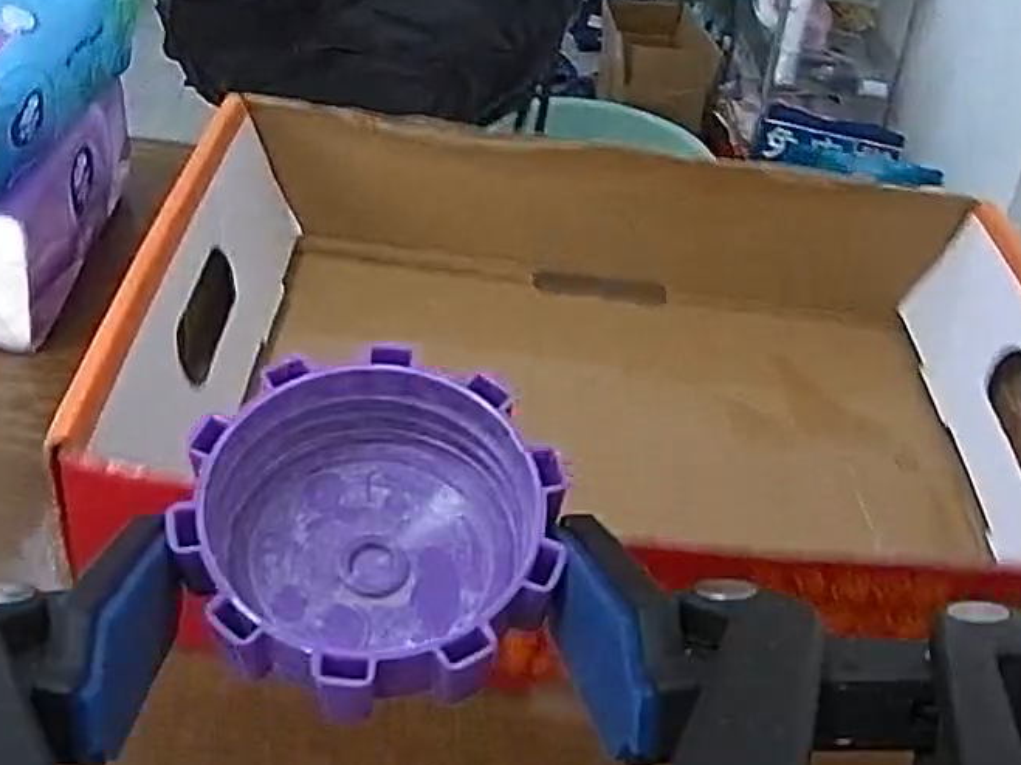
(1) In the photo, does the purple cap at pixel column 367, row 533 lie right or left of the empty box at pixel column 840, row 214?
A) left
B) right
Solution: A) left
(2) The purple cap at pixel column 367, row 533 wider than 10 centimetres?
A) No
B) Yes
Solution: A) No
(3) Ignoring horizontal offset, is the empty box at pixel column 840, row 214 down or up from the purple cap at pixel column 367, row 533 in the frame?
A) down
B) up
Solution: B) up
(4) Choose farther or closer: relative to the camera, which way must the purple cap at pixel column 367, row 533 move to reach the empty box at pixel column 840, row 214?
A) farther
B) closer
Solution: A) farther
